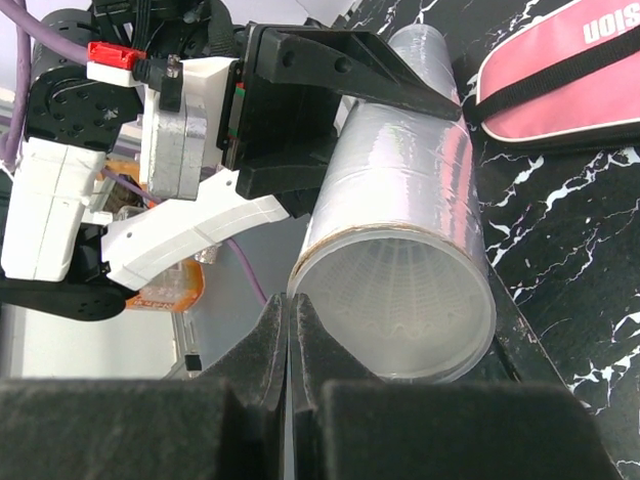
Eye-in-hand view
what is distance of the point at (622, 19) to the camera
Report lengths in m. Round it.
About 0.33 m
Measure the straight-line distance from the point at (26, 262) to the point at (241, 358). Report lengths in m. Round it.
About 0.38 m
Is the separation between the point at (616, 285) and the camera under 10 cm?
No
